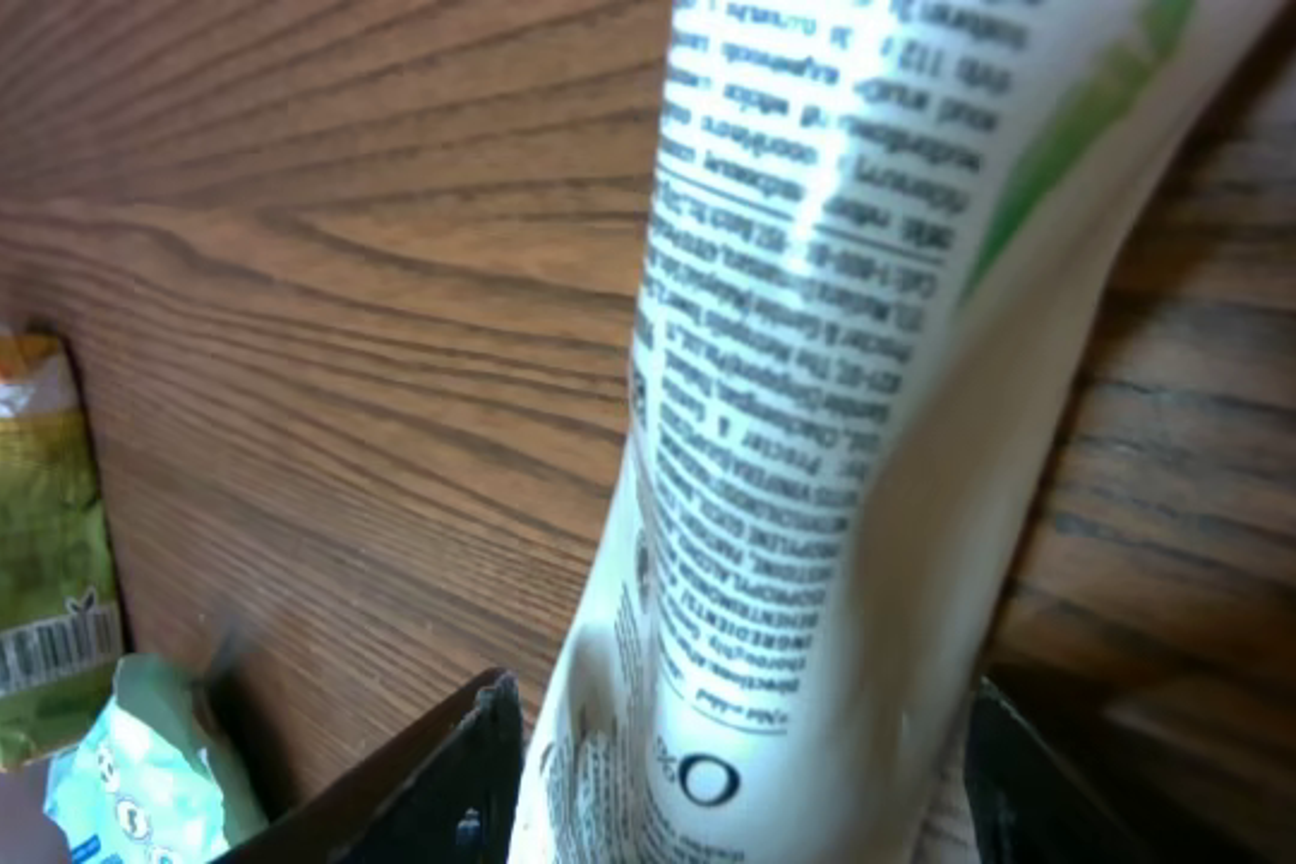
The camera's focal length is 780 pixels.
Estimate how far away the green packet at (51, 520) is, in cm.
24.8
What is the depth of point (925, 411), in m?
0.06
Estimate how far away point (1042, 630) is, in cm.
9.3
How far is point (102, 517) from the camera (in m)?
0.26
